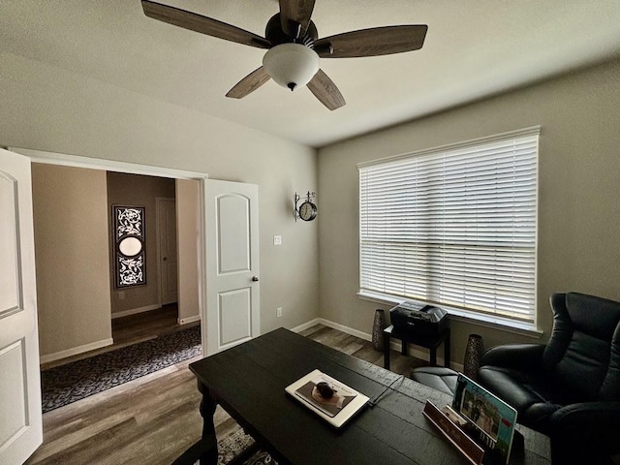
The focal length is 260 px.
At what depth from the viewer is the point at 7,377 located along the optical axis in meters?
1.55

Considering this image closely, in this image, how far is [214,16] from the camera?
58.1 inches

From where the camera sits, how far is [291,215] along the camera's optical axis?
3.57 m

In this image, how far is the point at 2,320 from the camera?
152 centimetres

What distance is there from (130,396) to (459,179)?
3739 millimetres

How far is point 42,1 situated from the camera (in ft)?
4.40

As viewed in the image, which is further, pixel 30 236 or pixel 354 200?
pixel 354 200

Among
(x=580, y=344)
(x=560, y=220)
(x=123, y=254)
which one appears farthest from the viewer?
(x=123, y=254)

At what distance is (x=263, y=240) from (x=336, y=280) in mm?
1248

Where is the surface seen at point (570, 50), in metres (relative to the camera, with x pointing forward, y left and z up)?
(1.76, -1.79, 1.25)

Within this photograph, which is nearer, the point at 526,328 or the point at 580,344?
the point at 580,344

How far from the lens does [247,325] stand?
301cm

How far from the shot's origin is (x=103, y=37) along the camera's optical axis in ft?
5.27

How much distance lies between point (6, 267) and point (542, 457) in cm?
281

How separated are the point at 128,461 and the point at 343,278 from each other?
2.74m

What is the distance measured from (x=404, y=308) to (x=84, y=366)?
350cm

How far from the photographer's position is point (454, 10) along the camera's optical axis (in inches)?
56.0

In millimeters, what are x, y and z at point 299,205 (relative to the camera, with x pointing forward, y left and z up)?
(3652, 145, 381)

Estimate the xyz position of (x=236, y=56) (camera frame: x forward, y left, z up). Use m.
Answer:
(1.80, 0.51, 1.24)

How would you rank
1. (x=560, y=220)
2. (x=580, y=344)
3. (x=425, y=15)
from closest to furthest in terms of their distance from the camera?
1. (x=425, y=15)
2. (x=580, y=344)
3. (x=560, y=220)

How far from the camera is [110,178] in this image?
433 centimetres

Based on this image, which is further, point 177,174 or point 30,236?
point 177,174

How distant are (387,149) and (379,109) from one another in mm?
602
